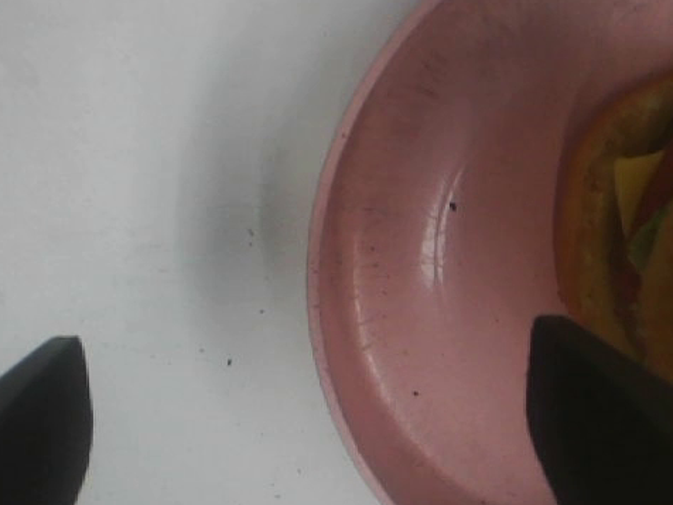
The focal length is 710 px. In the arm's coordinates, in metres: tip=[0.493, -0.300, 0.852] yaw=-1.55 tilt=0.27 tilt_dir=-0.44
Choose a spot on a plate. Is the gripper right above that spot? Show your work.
Plate: at (453, 304)
Going straight down, the gripper lands at: (255, 265)
Offset right in the picture ≈ 0.057 m
Offset up in the picture ≈ -0.013 m
Picture right, in the arm's axes = (cos(yaw), sin(yaw)) = (cos(-1.55), sin(-1.55)) = (0.021, -1.000)
Picture up, in the arm's axes = (-sin(yaw), cos(yaw)) = (1.000, 0.021)
Move = offset right * picture right + offset up * picture up = 0.057 * (0.021, -1.000) + (-0.013) * (1.000, 0.021) = (-0.012, -0.057) m
New position = tip + move = (0.493, -0.300) + (-0.012, -0.057) = (0.481, -0.357) m
Length of the move = sqrt((-0.012)^2 + (-0.057)^2) = 0.058 m
Lined up (within 0.02 m)? 0.058 >= 0.02, so no
